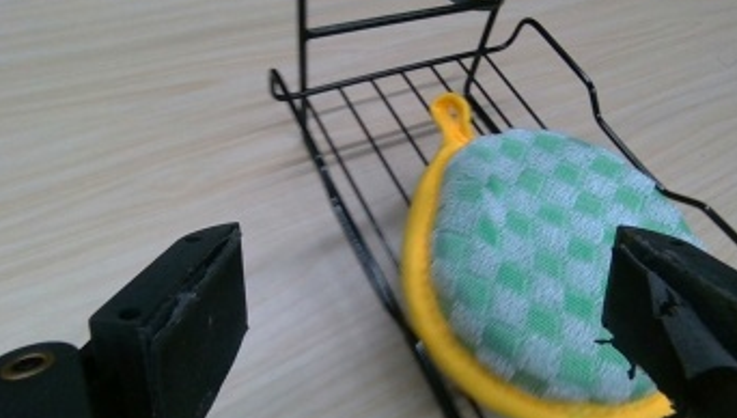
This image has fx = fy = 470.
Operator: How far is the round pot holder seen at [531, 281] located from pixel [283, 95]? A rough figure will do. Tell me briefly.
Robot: Somewhere around 6 inches.
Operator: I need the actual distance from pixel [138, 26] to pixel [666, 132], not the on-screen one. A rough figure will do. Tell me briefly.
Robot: Best guess: 13 inches.
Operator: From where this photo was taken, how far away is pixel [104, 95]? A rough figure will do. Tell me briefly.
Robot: Approximately 10 inches.
